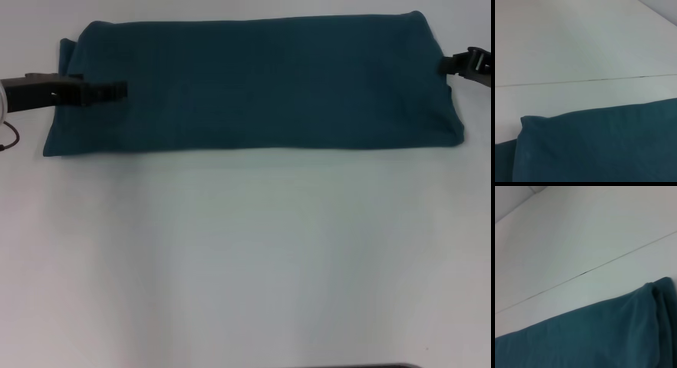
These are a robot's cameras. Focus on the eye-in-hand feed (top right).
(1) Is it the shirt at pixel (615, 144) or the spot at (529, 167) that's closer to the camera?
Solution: spot at (529, 167)
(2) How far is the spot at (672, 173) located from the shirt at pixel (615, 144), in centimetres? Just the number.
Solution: 8.3
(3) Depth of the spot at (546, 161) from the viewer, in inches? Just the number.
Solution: 10.3
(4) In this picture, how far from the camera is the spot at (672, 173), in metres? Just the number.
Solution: 0.317
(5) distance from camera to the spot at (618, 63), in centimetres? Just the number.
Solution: 53.4
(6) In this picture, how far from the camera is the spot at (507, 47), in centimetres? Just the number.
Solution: 43.6
